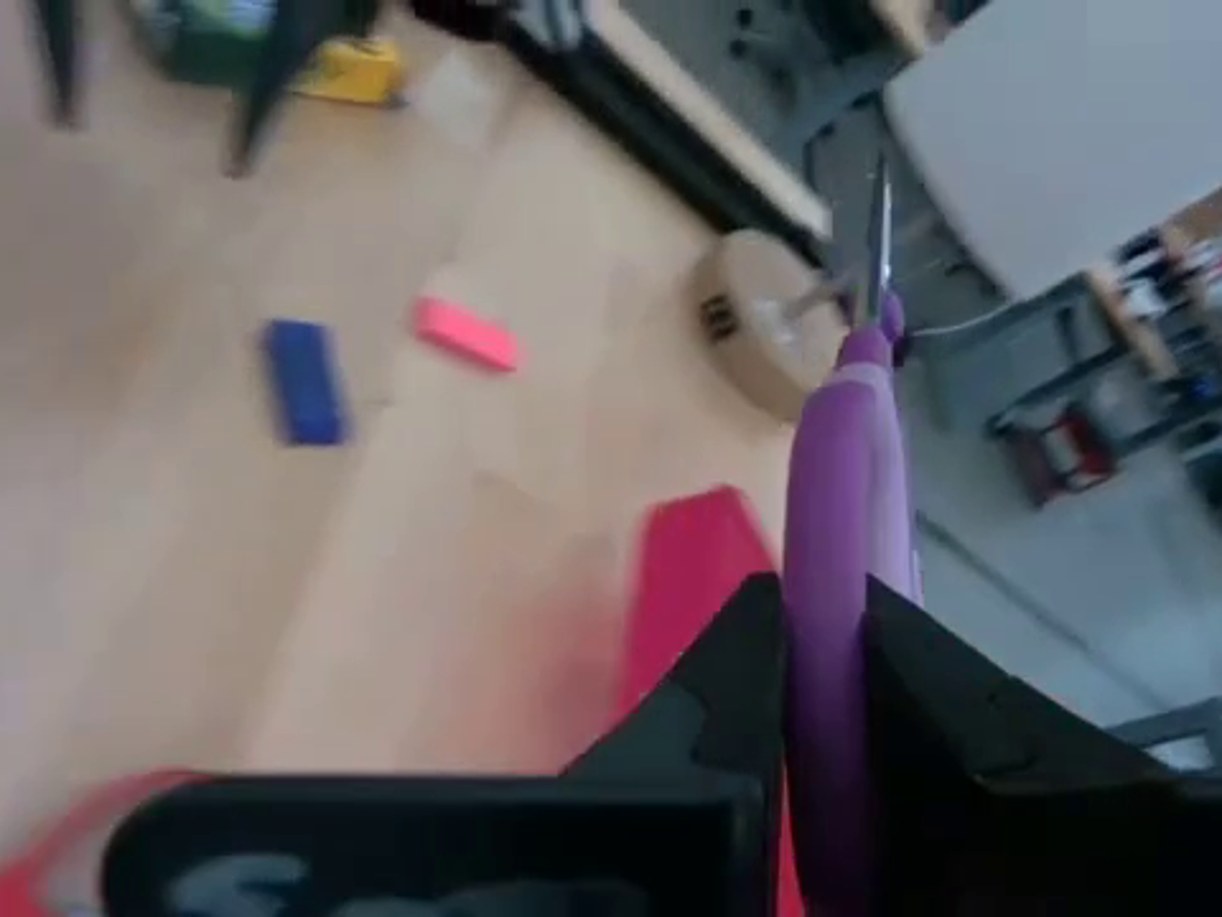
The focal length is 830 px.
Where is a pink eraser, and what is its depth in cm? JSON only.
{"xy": [462, 332], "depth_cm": 37.5}
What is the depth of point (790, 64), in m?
3.468
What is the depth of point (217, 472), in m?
0.273
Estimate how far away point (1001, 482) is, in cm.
336.5
